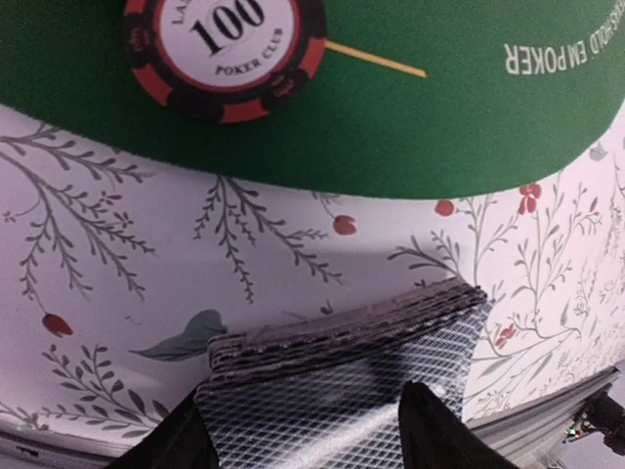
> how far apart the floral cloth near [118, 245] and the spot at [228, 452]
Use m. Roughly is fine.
The actual distance between the floral cloth near [118, 245] and the spot at [228, 452] is close to 0.06 m.
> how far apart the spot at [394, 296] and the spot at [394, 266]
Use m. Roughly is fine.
The actual distance between the spot at [394, 296] and the spot at [394, 266] is close to 0.01 m.
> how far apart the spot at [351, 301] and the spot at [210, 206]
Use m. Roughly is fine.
The actual distance between the spot at [351, 301] and the spot at [210, 206] is close to 0.05 m.
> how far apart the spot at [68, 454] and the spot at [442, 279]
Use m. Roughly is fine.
The actual distance between the spot at [68, 454] and the spot at [442, 279] is close to 0.16 m.
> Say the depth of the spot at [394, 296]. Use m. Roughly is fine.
The camera is separated from the spot at [394, 296] by 0.11 m.
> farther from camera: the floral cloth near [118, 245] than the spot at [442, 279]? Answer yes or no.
no
